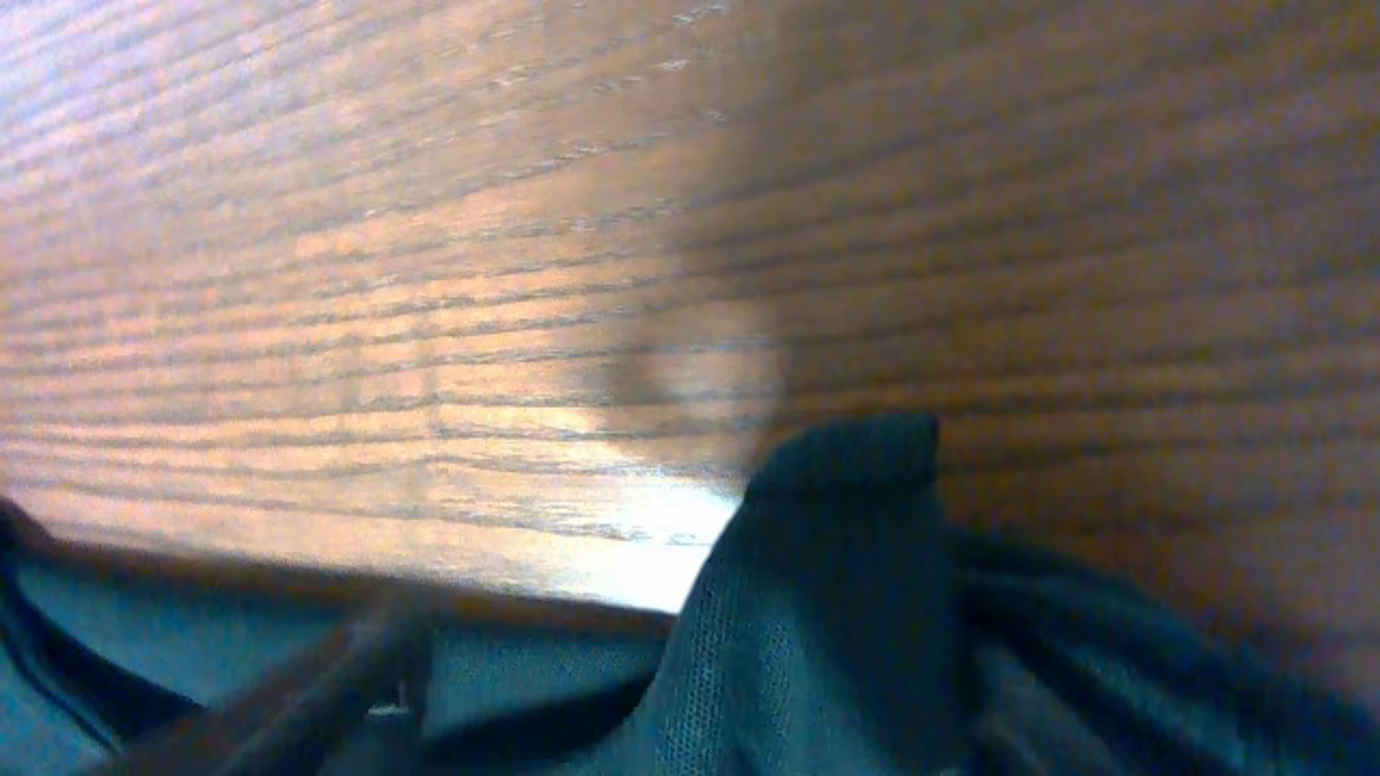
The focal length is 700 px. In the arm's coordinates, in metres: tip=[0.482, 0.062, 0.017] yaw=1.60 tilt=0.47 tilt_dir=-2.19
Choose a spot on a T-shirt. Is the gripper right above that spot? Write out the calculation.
T-shirt: pixel (842, 583)
Going straight down, the gripper lands at: (687, 634)
Offset right in the image ~ 0.020 m
Offset up in the image ~ 0.009 m
Image right, in the arm's axes = (cos(yaw), sin(yaw)) = (cos(1.60), sin(1.60)) = (-0.029, 1.000)
Image up, in the arm's axes = (-sin(yaw), cos(yaw)) = (-1.000, -0.029)
Move = offset right * image right + offset up * image up = 0.020 * (-0.029, 1.000) + 0.009 * (-1.000, -0.029) = (-0.010, 0.020) m
Target = tip + move = (0.482, 0.062) + (-0.010, 0.020) = (0.472, 0.082) m
Length of the move = sqrt((-0.010)**2 + 0.020**2) = 0.022 m
Lined up (within 0.02 m)? 0.022 >= 0.02, so no
